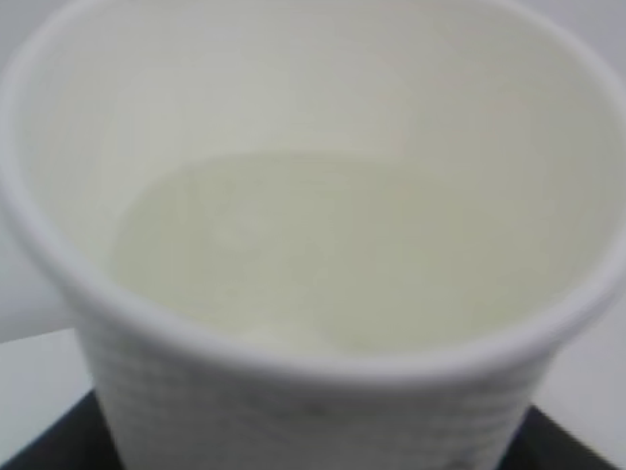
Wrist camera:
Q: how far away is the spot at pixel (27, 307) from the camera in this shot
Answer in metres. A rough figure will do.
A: Close to 0.37 metres.
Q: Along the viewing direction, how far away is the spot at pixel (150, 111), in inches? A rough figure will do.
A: Maybe 4 inches.
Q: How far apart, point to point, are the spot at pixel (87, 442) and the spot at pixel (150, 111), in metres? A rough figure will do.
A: Looks like 0.05 metres.
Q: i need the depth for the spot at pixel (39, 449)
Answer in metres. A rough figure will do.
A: The camera is 0.09 metres from the spot at pixel (39, 449).
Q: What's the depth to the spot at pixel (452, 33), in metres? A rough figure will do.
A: Around 0.12 metres.
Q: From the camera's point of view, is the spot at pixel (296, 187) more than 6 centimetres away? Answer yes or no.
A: Yes.
